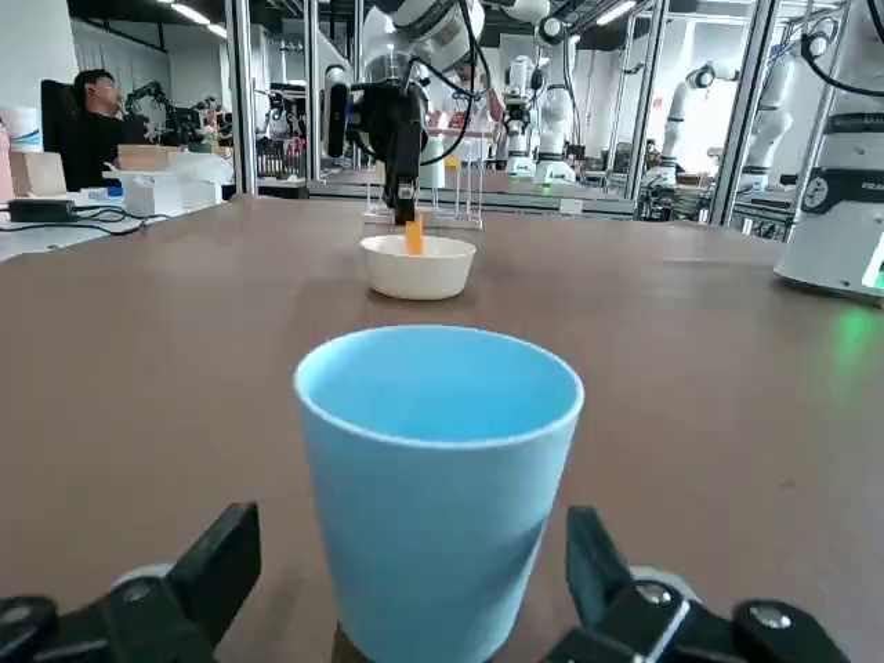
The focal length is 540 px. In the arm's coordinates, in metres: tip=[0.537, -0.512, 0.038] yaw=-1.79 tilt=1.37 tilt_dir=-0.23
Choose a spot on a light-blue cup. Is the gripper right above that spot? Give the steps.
Light-blue cup: at (438, 484)
Where the gripper would land: (412, 625)
Offset right in the picture ≈ 0.006 m
Offset up in the picture ≈ -0.030 m (measured in the arm's xy plane; from this camera angle, the point appears above the landing spot)
Picture right, in the arm's axes = (cos(yaw), sin(yaw)) = (cos(-1.79), sin(-1.79)) = (-0.217, -0.976)
Picture up, in the arm's axes = (-sin(yaw), cos(yaw)) = (0.976, -0.217)
Move = offset right × picture right + offset up × picture up = 0.006 × (-0.217, -0.976) + (-0.030) × (0.976, -0.217) = (-0.031, 0.001) m
Target = tip + move = (0.537, -0.512) + (-0.031, 0.001) = (0.506, -0.511) m
Distance to move = √((-0.031)² + 0.001²) = 0.031 m
Lined up (within 0.02 m)? 0.031 ≥ 0.02, so no
